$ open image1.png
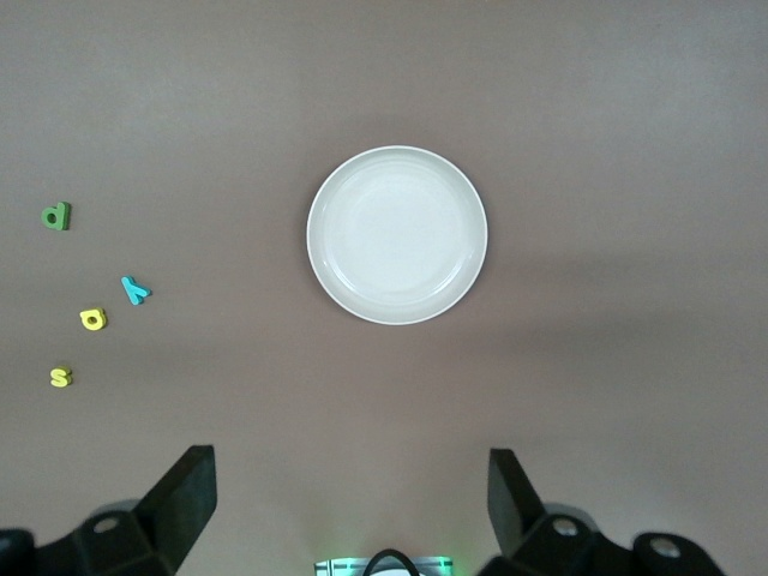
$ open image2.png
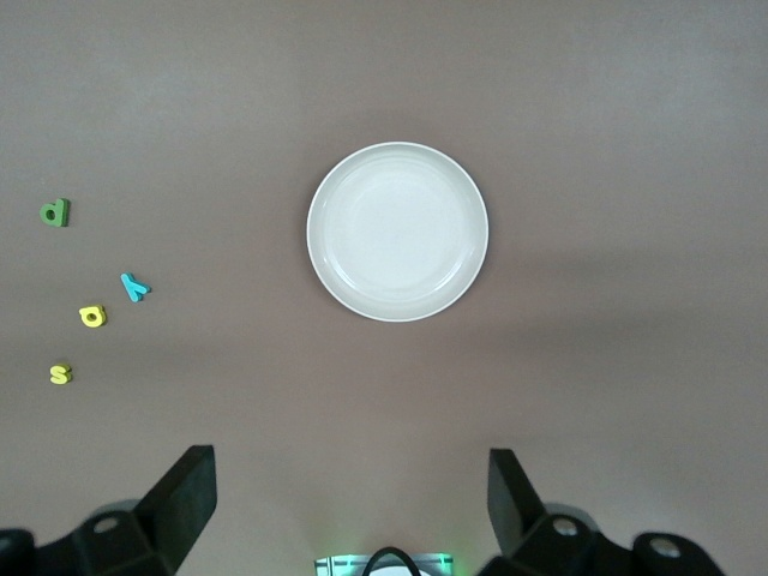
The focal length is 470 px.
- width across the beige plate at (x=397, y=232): 20cm
